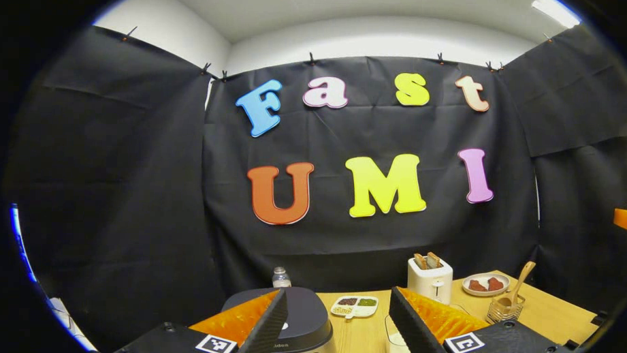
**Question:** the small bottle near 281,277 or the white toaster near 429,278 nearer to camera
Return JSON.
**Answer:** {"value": "white toaster"}

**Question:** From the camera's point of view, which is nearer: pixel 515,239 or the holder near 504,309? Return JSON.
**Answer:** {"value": "holder near 504,309"}

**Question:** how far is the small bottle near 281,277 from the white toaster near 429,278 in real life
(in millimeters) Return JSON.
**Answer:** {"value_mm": 459}

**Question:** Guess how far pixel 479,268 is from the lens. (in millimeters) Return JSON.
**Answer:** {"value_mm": 708}

